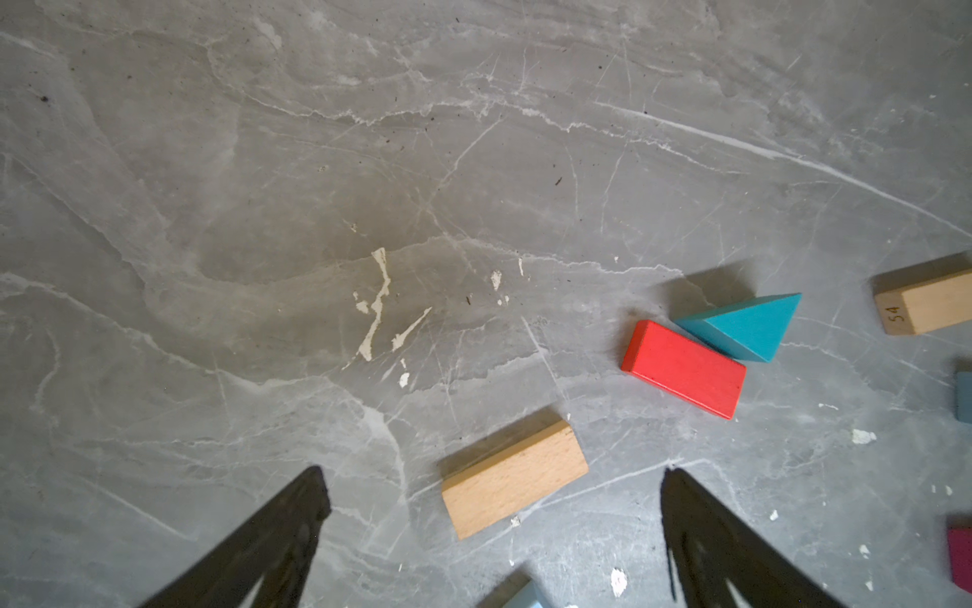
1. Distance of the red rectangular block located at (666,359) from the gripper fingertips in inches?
Something like 5.2 in.
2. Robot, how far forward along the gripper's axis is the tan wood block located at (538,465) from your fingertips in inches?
Around 2.2 in forward.
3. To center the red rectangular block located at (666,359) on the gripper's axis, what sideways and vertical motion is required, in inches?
Aligning the claw with the red rectangular block located at (666,359) in the gripper's own frame takes 3.8 in right and 0.9 in down.
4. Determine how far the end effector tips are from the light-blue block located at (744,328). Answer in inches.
Distance is 6.1 in.
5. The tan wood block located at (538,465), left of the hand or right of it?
It's right for the tan wood block located at (538,465).
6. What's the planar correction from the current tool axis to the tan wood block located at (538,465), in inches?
To line the gripper up with the tan wood block located at (538,465) in its own frame, it should move 1.0 in right and 2.5 in down.
